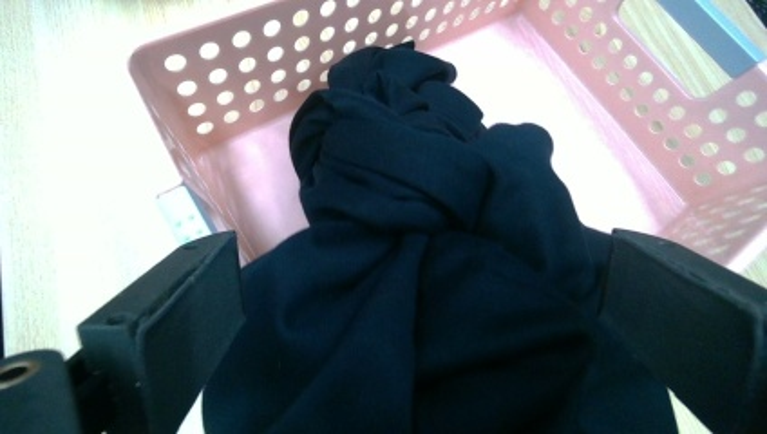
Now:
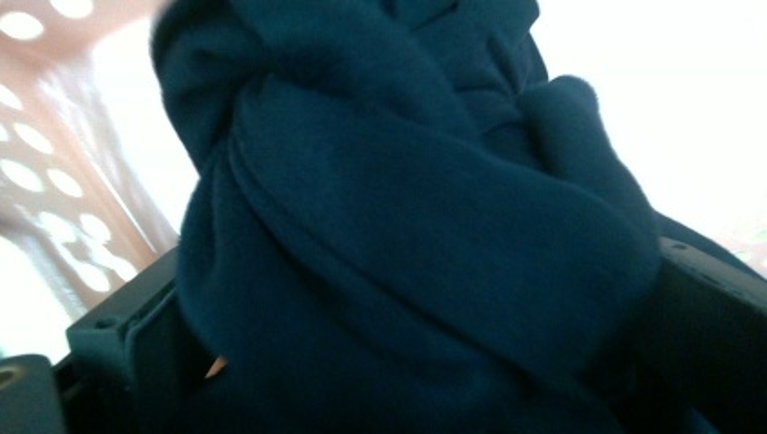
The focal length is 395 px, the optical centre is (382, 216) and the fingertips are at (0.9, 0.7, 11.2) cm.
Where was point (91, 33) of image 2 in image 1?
[231, 133]
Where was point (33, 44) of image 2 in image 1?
[204, 137]
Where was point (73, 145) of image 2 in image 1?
[214, 188]
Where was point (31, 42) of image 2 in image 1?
[204, 136]
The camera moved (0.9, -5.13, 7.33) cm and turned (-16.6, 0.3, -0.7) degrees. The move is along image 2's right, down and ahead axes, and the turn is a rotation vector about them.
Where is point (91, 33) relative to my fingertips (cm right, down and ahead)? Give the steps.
In image 1: (231, 133)
Lens distortion: small
Corrected for the turn = (231, 133) rotated by (16.6, -0.3, 0.7) degrees = (213, -1)
Shift in x = 213 − 91 = 122 px
Pixels from centre = 213 − 382 = -169 px
Depth = (focal length × move right − pixels from centre × move ahead) ÷ shift = (395 × 0.9 − (-169) × 7.33) ÷ 122 = (355.5 − (-1238.77)) ÷ 122 = 1594.27 ÷ 122 = 13.1 cm
Right of the camera ≈ -9.8 cm
Down from the camera ≈ -6.2 cm
From the fingertips = (right, down, depth) − fingertips = (-9.8, -6.2, 13.1) − (0.9, 0.7, 11.2) = (-10.7, -6.9, 1.9) cm
Would the fingertips close on that exact spot? no
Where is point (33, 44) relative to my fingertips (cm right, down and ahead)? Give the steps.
In image 1: (204, 137)
Lens distortion: small
Corrected for the turn = (204, 137) rotated by (16.6, -0.3, 0.7) degrees = (183, 4)
Shift in x = 183 − 33 = 150 px
Pixels from centre = 183 − 382 = -199 px
Depth = (focal length × move right − pixels from centre × move ahead) ÷ shift = (395 × 0.9 − (-199) × 7.33) ÷ 150 = (355.5 − (-1458.67)) ÷ 150 = 1814.17 ÷ 150 = 12.1 cm
Right of the camera = (x − centre x) × depth ÷ focal length = (33 − 382) × 12.1 ÷ 395 = -10.7 cm
Down from the camera = (y − centre y) × depth ÷ focal length = (44 − 216) × 12.1 ÷ 395 = -5.3 cm
From the fingertips = (right, down, depth) − fingertips = (-10.7, -5.3, 12.1) − (0.9, 0.7, 11.2) = (-11.6, -6.0, 0.9) cm
Would the fingertips close on that exact spot? no
